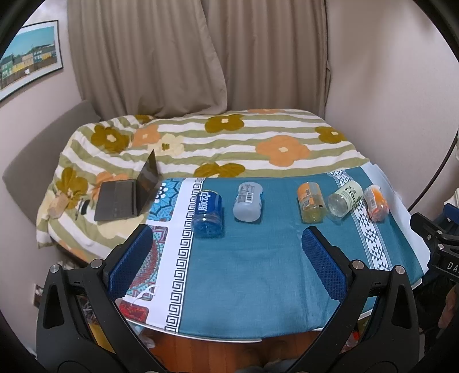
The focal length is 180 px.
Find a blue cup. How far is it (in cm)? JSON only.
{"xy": [208, 214], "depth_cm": 34.1}
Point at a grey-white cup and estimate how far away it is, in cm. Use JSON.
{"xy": [248, 202], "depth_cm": 35.9}
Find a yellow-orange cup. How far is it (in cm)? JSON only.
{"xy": [311, 202], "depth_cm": 34.4}
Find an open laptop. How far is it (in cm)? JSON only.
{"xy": [129, 192], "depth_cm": 77.1}
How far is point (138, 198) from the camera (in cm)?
75.3
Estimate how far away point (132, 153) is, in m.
0.996
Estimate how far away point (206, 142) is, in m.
1.025
